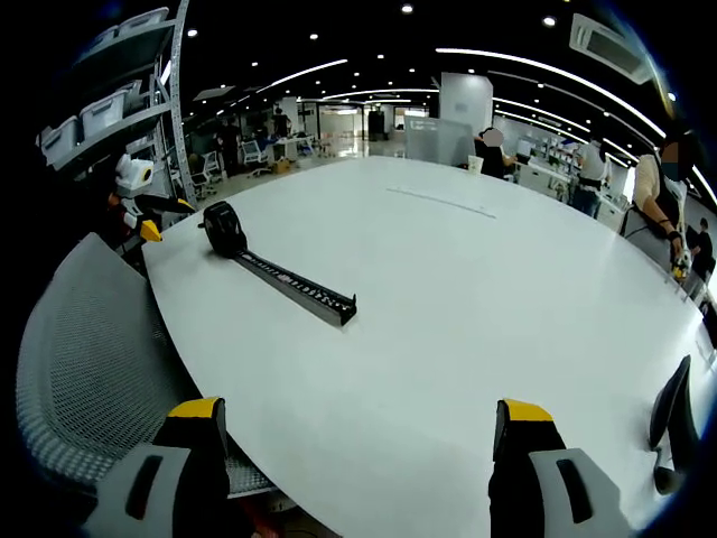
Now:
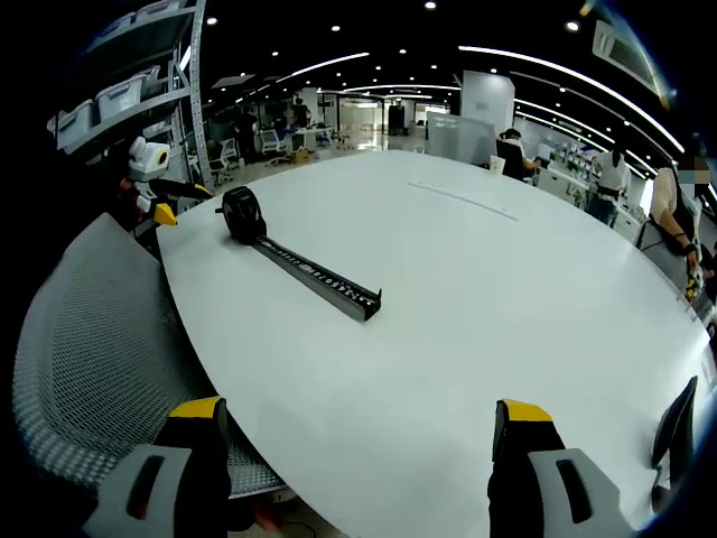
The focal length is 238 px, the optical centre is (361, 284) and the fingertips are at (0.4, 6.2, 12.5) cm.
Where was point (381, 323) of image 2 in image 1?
[358, 327]
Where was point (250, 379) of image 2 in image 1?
[237, 387]
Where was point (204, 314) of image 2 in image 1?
[191, 327]
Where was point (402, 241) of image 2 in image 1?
[379, 247]
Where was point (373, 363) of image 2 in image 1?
[353, 367]
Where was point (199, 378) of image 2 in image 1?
[189, 390]
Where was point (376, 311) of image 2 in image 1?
[352, 315]
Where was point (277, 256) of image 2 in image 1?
[257, 268]
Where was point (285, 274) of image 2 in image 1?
[265, 284]
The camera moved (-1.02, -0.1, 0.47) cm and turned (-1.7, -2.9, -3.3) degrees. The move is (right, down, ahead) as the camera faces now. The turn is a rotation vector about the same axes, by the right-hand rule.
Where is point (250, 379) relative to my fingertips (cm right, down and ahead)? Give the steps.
Same point in image 1: (237, 387)
Lens distortion: too large to triangulate
Depth by eye ≈ 17.2 cm
Right of the camera ≈ -9.3 cm
Down from the camera ≈ 7.9 cm
From the fingertips = (right, down, depth) − fingertips = (-9.3, 7.9, 17.2) − (0.4, 6.2, 12.5) = (-9.7, 1.7, 4.7) cm
Between the fingers? no
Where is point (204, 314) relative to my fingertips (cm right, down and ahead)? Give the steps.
Same point in image 1: (191, 327)
Lens distortion: too large to triangulate
Depth by eye ≈ 22.5 cm
Right of the camera ≈ -17.7 cm
Down from the camera ≈ 3.3 cm
From the fingertips = (right, down, depth) − fingertips = (-17.7, 3.3, 22.5) − (0.4, 6.2, 12.5) = (-18.1, -2.9, 10.0) cm
Between the fingers? no
